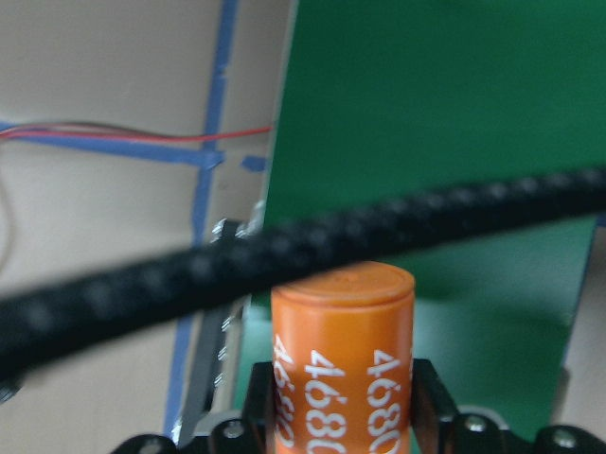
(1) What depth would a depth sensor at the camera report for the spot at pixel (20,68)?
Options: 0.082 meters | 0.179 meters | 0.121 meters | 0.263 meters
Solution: 0.263 meters
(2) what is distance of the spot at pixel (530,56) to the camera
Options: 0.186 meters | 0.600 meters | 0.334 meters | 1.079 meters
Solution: 0.186 meters
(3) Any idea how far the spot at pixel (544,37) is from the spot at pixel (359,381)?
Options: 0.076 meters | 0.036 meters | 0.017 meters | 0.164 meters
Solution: 0.164 meters
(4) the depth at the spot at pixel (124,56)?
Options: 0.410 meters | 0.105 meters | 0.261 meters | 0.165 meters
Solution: 0.261 meters
